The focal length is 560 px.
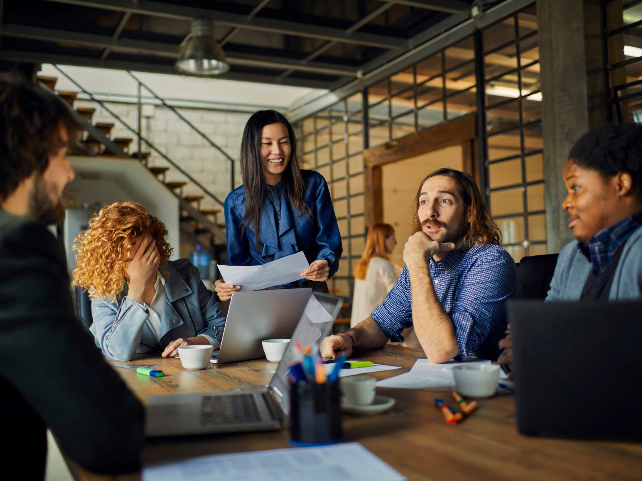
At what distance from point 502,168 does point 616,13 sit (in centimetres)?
139

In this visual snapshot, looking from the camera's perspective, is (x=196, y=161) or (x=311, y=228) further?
(x=196, y=161)

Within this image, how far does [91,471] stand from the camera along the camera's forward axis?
0.73 metres

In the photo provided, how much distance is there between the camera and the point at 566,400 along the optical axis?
2.51 feet

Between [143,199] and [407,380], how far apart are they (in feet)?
19.8

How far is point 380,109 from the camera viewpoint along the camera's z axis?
6.34m

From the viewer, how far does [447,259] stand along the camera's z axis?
1749 millimetres

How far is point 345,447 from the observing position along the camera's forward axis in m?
0.78

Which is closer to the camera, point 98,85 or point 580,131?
point 580,131

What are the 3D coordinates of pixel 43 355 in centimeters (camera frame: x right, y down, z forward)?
(-33, 14, 67)

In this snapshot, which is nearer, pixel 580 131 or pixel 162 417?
pixel 162 417

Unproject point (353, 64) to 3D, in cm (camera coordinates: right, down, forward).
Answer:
(37, -200, 636)

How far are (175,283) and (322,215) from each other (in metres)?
0.71

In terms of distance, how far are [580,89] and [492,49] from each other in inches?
46.8

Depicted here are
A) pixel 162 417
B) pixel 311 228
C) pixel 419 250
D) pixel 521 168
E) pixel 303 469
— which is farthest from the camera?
pixel 521 168

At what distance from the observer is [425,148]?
555cm

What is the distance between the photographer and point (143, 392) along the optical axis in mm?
1180

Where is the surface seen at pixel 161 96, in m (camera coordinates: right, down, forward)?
(-2.20, -1.99, 7.70)

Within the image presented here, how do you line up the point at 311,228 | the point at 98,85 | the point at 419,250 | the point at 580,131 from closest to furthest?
the point at 419,250 → the point at 311,228 → the point at 580,131 → the point at 98,85

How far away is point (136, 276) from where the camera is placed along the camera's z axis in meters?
1.74

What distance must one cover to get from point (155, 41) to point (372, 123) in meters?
2.51

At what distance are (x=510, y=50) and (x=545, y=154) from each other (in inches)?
40.1

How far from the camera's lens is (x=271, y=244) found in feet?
7.43
